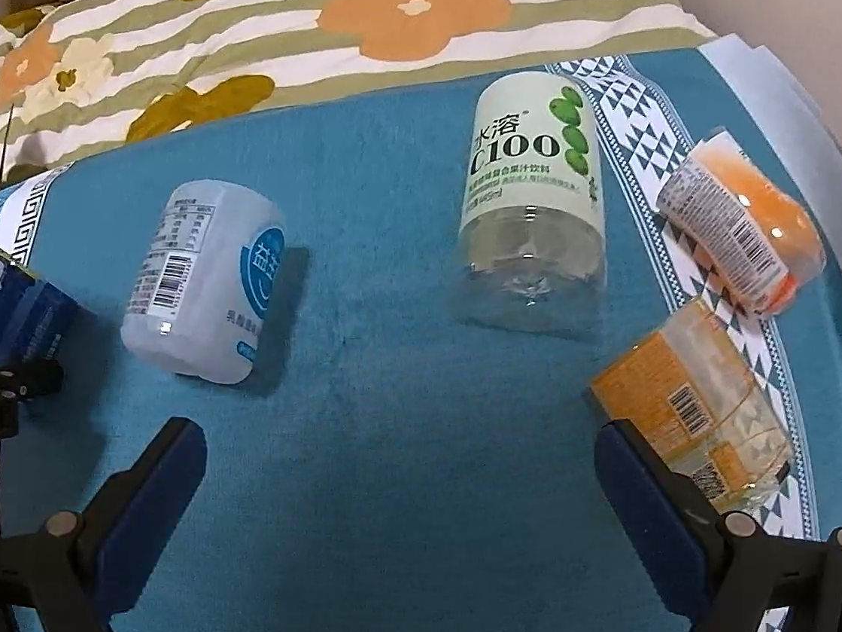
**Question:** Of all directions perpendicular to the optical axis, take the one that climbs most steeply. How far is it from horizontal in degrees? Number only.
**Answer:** 22

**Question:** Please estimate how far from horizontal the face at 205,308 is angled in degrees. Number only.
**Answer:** 41

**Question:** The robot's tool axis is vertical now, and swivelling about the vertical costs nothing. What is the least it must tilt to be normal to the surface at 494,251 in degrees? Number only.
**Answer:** 72

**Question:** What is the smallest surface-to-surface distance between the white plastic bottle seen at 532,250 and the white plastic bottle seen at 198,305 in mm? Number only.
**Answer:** 75

